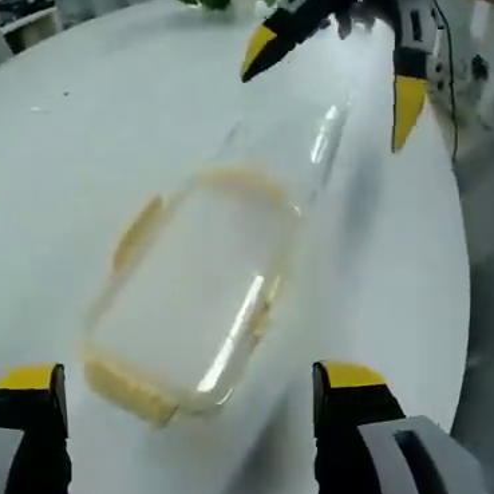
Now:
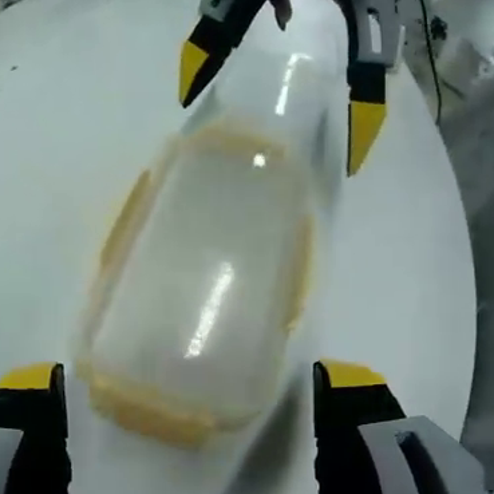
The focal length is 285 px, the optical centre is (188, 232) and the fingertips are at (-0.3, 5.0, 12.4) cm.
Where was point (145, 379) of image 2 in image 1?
[131, 359]
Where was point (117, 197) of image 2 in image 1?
[134, 218]
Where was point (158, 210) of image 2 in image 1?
[168, 235]
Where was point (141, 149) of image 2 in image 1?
[170, 175]
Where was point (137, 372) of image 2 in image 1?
[126, 354]
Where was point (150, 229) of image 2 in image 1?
[158, 250]
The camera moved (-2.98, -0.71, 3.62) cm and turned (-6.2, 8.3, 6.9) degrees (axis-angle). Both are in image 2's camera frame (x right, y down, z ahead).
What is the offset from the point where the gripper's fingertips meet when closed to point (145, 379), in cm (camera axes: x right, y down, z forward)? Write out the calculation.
In image 1: (131, 359)
Lens distortion: noticeable, but triangulation still works here
Without the rotation = (131, 359) rotated by (6.2, -8.3, -6.9) degrees = (104, 336)
Parallax in y = 336 - 379 = -43 px
Pixels from centre = 336 - 232 = 104 px
Depth = (focal length * move down - pixels from centre * move ahead) / parallax = (285 * (-0.71) - 104 * 3.62) / (-43) = (-202.35 - 376.48) / (-43) = -578.83 / (-43) = 13.5 cm
Right of the camera: about -2.3 cm
Down from the camera: about 7.8 cm
Offset = (right, down, depth) - fingertips = (-2.3, 7.8, 13.5) - (-0.3, 5.0, 12.4) = (-2.0, 2.8, 1.1) cm
Between the fingers? no
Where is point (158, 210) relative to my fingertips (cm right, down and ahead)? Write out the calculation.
In image 1: (168, 235)
Lens distortion: small
Without the rotation = (168, 235) rotated by (6.2, -8.3, -6.9) degrees = (124, 209)
Parallax in x = 124 - 158 = -34 px
Pixels from centre = 124 - 188 = -64 px
Depth = (focal length * move right - pixels from centre * move ahead) / parallax = (285 * (-2.98) - (-64) * 3.62) / (-34) = (-849.3 - (-231.68)) / (-34) = -617.62 / (-34) = 18.2 cm
Right of the camera = (x - centre x) * depth / focal length = (158 - 188) * 18.2 / 285 = -1.9 cm
Down from the camera = (y - centre y) * depth / focal length = (210 - 232) * 18.2 / 285 = -1.4 cm
Offset = (right, down, depth) - fingertips = (-1.9, -1.4, 18.2) - (-0.3, 5.0, 12.4) = (-1.6, -6.4, 5.8) cm
Between the fingers? no
